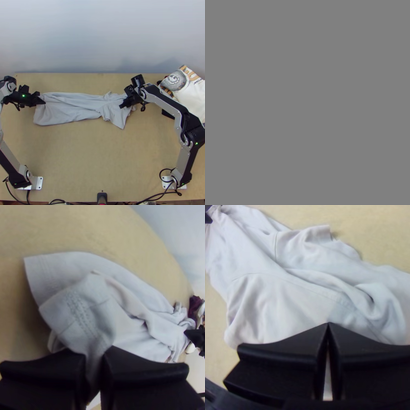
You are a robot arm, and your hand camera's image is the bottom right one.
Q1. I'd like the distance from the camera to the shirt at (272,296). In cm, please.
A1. about 13.7 centimeters

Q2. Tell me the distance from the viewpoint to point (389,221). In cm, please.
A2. about 13.0 centimeters

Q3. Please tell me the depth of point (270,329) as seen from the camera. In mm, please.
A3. about 134 millimeters

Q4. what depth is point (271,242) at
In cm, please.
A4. about 15.8 centimeters

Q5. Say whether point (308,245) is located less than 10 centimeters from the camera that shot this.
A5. nope

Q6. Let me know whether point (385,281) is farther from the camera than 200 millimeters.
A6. nope

